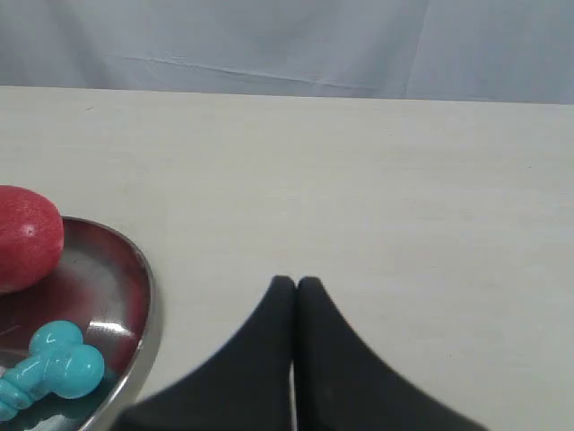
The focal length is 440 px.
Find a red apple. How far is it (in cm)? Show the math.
Position in the image: (27, 238)
Edge pixels: (32, 191), (32, 284)
Size in the image = 284 − 191 = 93 px
True size ≈ 7.1 cm
Depth = focal length × true size ÷ size in the image = 440 × 7.1 ÷ 93 = 33.6 cm
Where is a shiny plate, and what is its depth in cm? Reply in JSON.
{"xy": [136, 278], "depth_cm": 35.3}
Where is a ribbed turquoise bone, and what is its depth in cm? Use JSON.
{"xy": [54, 370], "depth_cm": 27.2}
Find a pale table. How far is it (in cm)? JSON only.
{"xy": [385, 179], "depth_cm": 48.4}
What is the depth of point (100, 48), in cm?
101.6
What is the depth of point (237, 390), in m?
0.064
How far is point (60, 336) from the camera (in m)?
0.290
